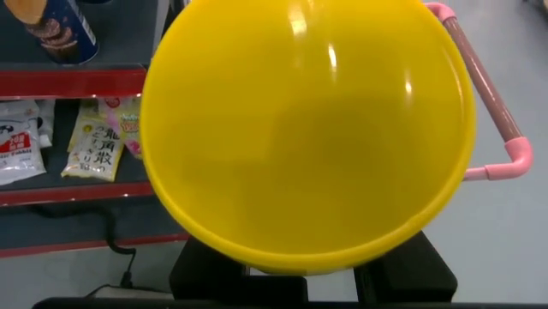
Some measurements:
The spot at (133, 260) is at a depth of 44 inches.
The spot at (501, 51) is at a depth of 81 inches.
The spot at (74, 170) is at a depth of 29 inches.
